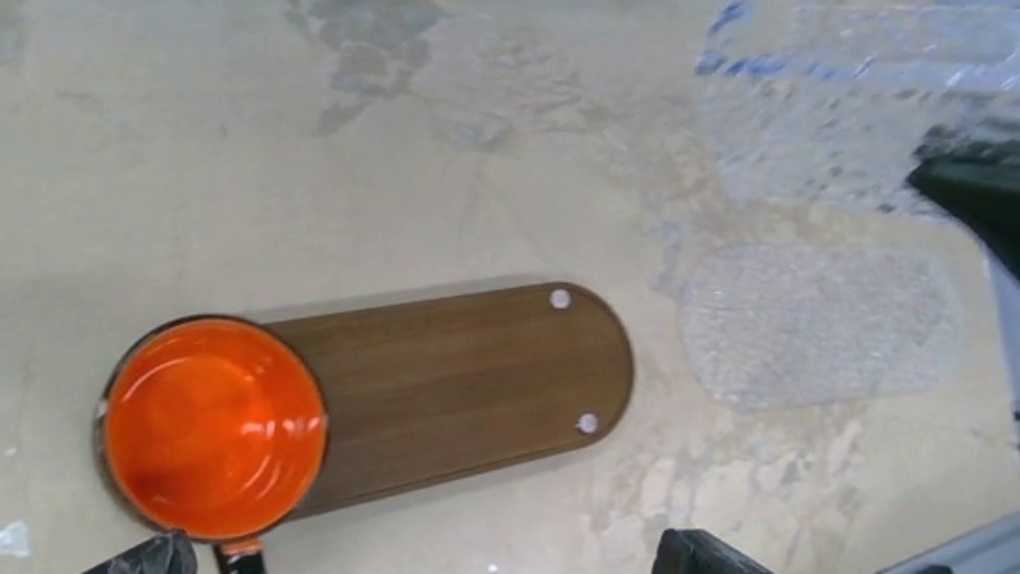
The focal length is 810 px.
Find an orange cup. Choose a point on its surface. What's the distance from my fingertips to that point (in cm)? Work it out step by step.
Where the fingertips would meet: pixel (440, 547), depth ≈ 14.8 cm
Orange cup: pixel (213, 411), depth ≈ 39.1 cm
Forward = object depth − fingertip depth = 39.1 − 14.8 = 24.3 cm
Right of the fingertips ≈ -12.2 cm
Down from the fingertips ≈ -2.5 cm
Distance = √(forward² + right² + down²) = √(24.3² + (-12.2)² + (-2.5)²) = 27.3 cm
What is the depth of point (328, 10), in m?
0.46
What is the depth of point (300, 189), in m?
0.45
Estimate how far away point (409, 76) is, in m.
0.48
